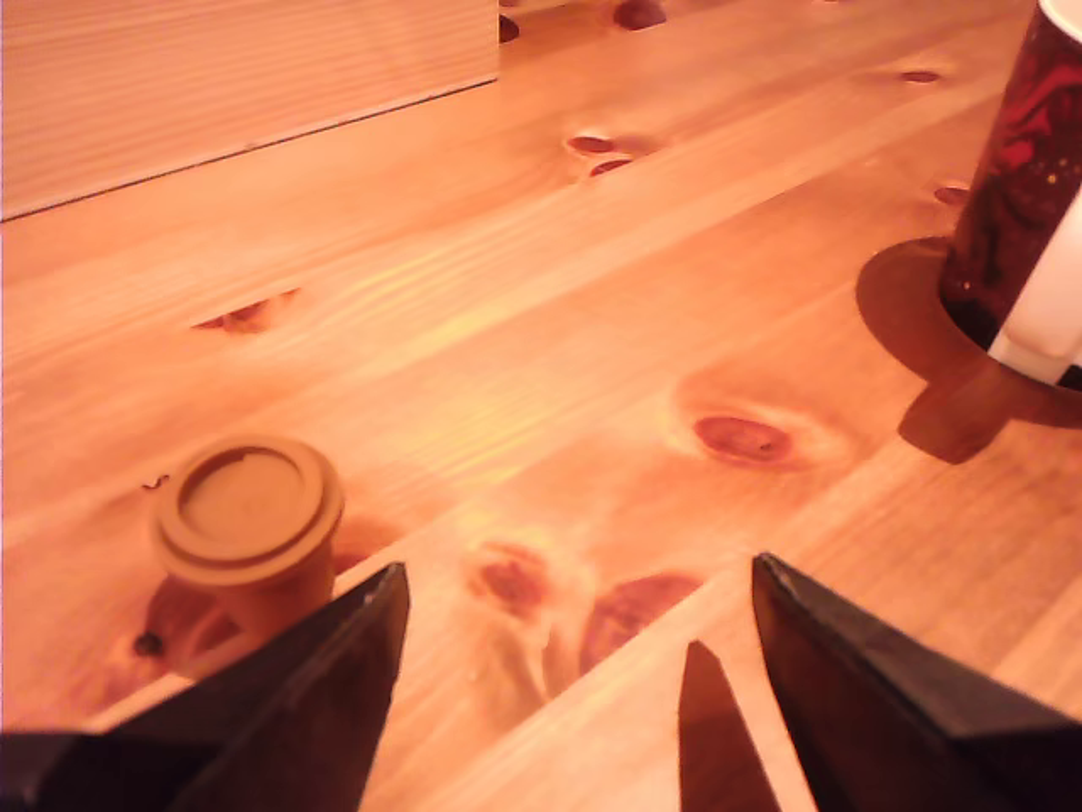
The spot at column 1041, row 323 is 0.02 m above the work surface.
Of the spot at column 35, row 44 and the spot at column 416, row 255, the spot at column 35, row 44 is higher.
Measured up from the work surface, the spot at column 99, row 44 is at 0.05 m.
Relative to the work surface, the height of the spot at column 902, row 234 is 0.00 m.
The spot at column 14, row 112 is 0.03 m above the work surface.
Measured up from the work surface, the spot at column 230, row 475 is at 0.03 m.
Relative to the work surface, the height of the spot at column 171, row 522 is 0.03 m.
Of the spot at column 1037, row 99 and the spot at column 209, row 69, the spot at column 1037, row 99 is higher.
